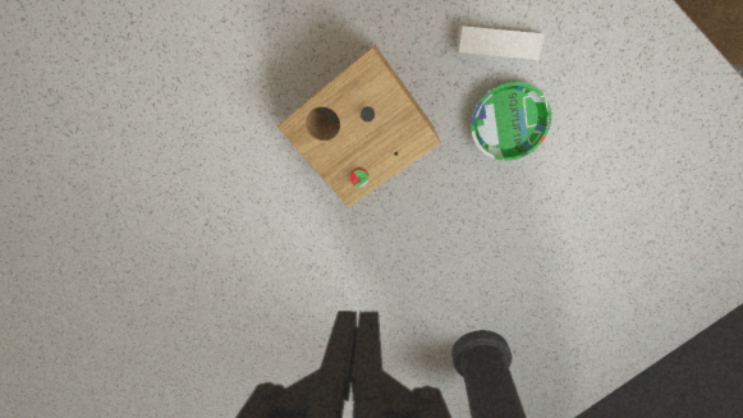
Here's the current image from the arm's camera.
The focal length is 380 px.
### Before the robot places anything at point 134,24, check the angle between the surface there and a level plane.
about 0 degrees

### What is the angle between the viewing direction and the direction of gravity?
about 26 degrees

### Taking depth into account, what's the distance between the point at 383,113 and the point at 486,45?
about 14 centimetres

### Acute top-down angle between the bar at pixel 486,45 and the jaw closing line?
about 4 degrees

